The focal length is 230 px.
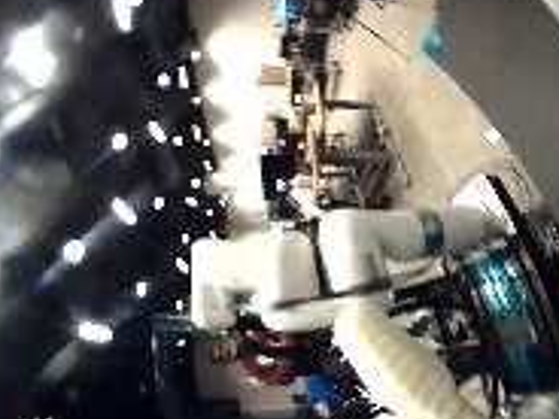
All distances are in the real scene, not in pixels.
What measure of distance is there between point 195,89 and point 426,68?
566.8 centimetres

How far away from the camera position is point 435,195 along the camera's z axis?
1.356 m

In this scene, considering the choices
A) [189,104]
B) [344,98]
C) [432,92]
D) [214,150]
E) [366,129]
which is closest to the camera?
[432,92]

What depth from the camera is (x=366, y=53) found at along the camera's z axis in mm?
2385

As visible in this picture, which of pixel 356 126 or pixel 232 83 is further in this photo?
pixel 232 83

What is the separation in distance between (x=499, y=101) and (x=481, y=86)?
0.165 feet

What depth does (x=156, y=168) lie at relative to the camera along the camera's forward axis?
4.607 meters

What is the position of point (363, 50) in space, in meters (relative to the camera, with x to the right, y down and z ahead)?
(0.995, -2.128, 2.467)

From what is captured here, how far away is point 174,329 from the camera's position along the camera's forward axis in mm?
598

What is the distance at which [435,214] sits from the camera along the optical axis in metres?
0.331

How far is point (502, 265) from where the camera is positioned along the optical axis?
294 mm

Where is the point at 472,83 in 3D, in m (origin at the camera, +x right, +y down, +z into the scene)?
(0.309, -0.207, 0.252)

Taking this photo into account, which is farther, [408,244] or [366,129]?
[366,129]

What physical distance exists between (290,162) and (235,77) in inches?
165.50

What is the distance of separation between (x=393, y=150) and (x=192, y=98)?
534.2cm

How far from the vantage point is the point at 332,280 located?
323 millimetres

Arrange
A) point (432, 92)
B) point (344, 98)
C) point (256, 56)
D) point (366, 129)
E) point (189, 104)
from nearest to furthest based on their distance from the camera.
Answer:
1. point (432, 92)
2. point (366, 129)
3. point (344, 98)
4. point (256, 56)
5. point (189, 104)

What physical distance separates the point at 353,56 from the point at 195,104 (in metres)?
4.384

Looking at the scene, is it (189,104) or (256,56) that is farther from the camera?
(189,104)

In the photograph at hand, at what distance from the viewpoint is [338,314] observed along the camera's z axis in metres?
0.302

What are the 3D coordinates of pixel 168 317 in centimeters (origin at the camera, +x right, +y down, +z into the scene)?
(-32.5, 30.3, 62.7)

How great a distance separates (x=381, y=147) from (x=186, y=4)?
514.3 cm

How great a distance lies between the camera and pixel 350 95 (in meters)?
3.056
